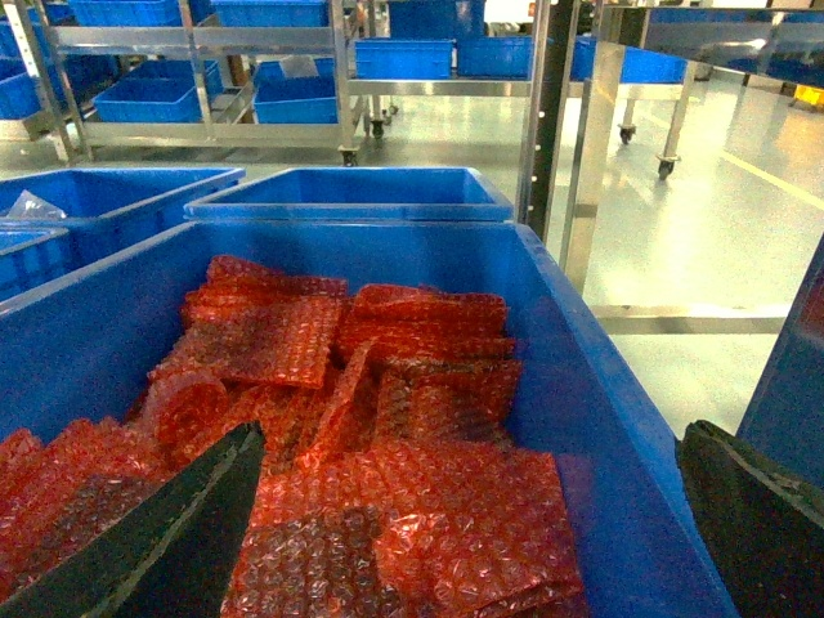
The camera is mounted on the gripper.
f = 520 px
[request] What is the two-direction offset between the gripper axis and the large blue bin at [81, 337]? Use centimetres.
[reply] The in-plane displacement from the gripper axis to the large blue bin at [81, 337] amounts to 24.2 centimetres left and 11.5 centimetres down.
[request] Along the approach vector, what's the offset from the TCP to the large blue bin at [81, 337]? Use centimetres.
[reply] Approx. 21.6 centimetres.
